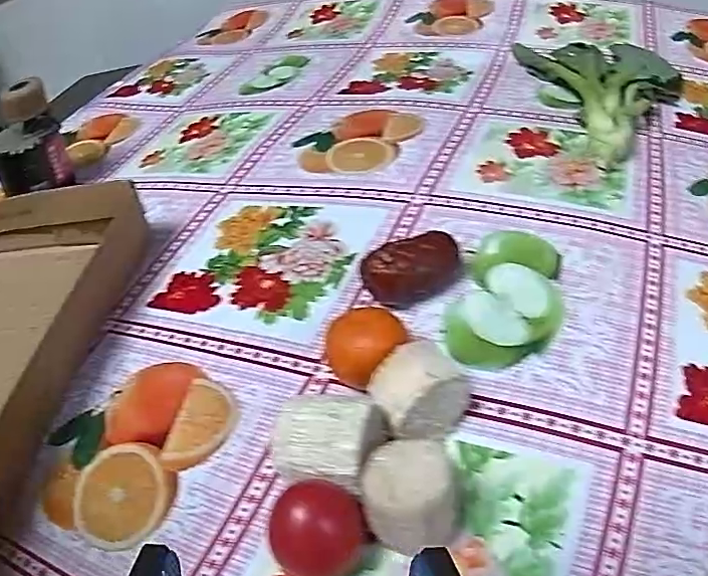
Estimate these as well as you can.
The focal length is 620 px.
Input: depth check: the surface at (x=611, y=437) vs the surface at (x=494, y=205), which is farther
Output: The surface at (x=494, y=205).
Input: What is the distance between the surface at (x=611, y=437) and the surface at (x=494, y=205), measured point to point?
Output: About 14.7 cm.
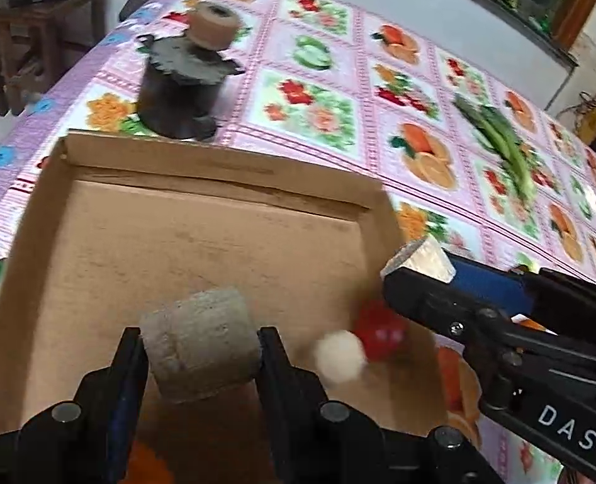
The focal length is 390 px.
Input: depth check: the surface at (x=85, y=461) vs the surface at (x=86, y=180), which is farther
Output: The surface at (x=86, y=180).
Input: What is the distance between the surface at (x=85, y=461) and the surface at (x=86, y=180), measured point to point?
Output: About 18.8 cm.
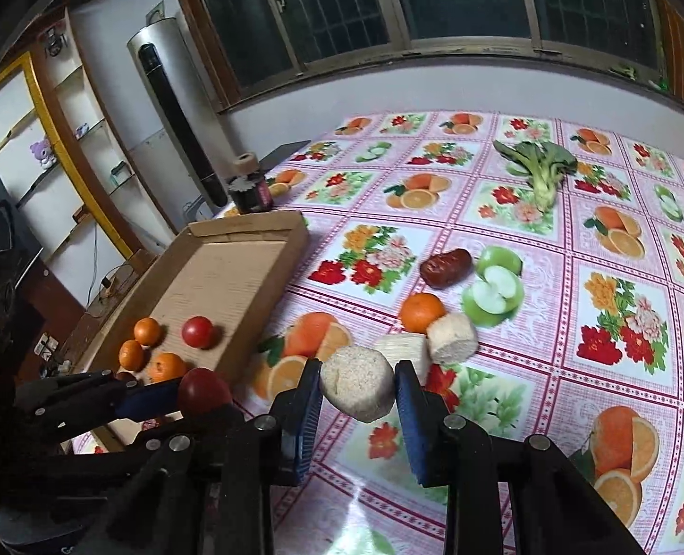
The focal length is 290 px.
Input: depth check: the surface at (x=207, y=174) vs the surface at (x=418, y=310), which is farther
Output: The surface at (x=207, y=174).
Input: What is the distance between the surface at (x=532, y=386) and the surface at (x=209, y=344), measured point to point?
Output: About 27.1 cm.
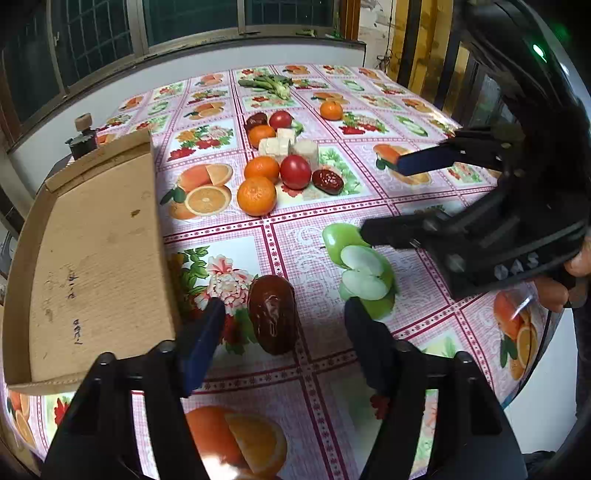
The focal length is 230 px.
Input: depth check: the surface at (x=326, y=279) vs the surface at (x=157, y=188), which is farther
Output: The surface at (x=157, y=188).
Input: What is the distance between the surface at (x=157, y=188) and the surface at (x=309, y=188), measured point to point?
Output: About 16.9 cm.
